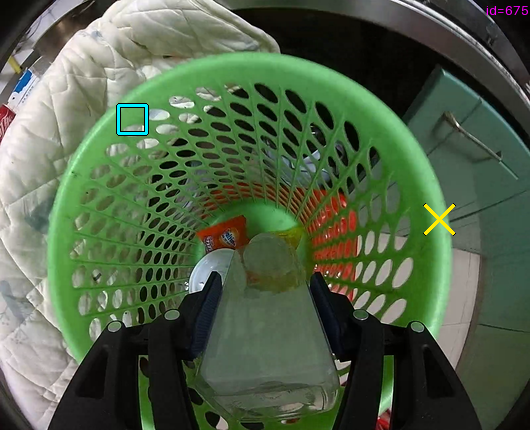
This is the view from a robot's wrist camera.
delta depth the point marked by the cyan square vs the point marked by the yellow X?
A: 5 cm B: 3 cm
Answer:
A
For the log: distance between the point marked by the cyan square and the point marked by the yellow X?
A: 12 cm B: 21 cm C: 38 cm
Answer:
B
